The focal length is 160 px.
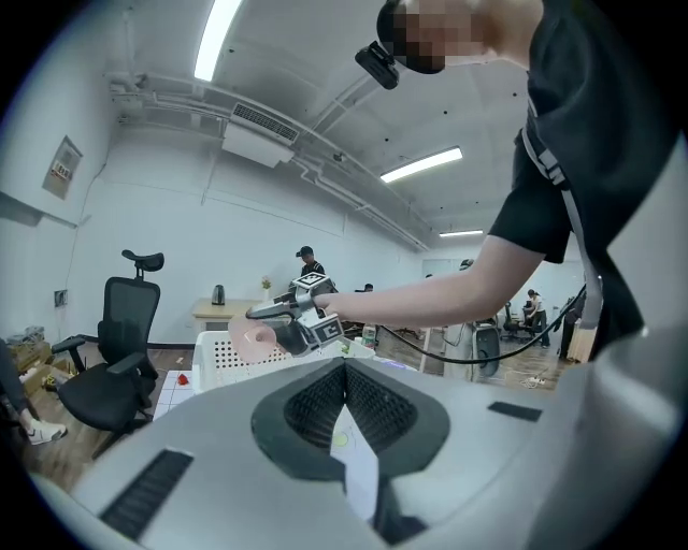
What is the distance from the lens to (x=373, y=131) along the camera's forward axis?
2.132 m

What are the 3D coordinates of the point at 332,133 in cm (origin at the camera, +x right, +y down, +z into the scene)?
(-16.6, -247.6, 223.9)

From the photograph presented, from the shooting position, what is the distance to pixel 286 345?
0.962 feet

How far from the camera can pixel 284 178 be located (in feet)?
8.256

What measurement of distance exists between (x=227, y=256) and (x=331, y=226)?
2024mm

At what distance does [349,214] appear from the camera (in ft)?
11.815

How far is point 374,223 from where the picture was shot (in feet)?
13.797

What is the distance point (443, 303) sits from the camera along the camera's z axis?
24.1cm

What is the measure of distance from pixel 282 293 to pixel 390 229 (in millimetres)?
3138

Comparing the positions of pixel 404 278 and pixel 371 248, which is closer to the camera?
pixel 371 248

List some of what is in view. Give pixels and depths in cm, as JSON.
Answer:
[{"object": "cup", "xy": [255, 344], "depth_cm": 26.7}, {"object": "basket", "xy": [210, 361], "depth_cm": 30.8}]

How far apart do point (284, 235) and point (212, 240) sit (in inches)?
43.96

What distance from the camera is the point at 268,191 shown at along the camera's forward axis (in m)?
2.356

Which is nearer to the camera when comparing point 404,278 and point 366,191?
point 366,191

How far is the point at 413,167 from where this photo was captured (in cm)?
195.5

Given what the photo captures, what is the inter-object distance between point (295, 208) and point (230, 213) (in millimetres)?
1088

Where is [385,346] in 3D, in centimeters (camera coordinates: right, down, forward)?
(88.6, 141.3, 316.2)

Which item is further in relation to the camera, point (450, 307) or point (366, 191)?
point (366, 191)
